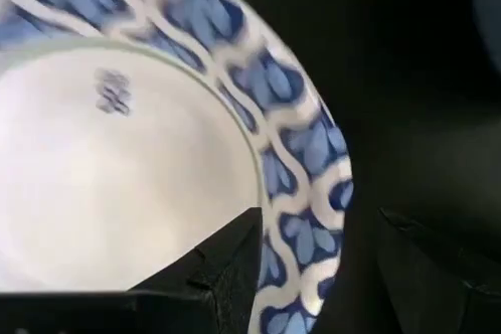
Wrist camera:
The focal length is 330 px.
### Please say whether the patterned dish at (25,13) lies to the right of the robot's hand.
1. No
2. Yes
1.

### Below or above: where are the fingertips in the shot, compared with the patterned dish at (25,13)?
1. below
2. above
1.

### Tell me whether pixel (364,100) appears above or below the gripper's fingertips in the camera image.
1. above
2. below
1.

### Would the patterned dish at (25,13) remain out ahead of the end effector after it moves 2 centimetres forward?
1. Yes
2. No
1.

